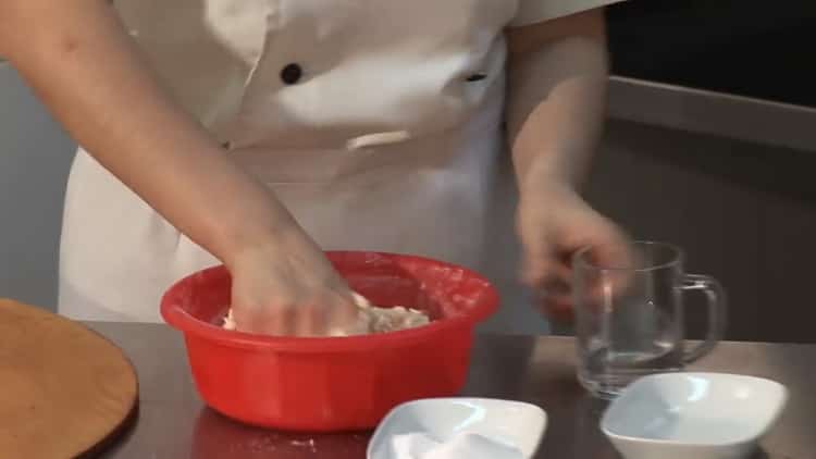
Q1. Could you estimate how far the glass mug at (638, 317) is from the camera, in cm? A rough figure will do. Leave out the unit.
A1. 174

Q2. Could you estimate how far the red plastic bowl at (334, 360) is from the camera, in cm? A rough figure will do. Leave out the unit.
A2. 158

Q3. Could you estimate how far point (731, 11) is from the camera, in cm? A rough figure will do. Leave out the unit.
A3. 255

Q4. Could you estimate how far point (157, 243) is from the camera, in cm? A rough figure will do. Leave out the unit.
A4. 206

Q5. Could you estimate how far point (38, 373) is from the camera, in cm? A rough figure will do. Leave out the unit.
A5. 174

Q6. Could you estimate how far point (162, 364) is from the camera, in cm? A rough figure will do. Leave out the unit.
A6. 180

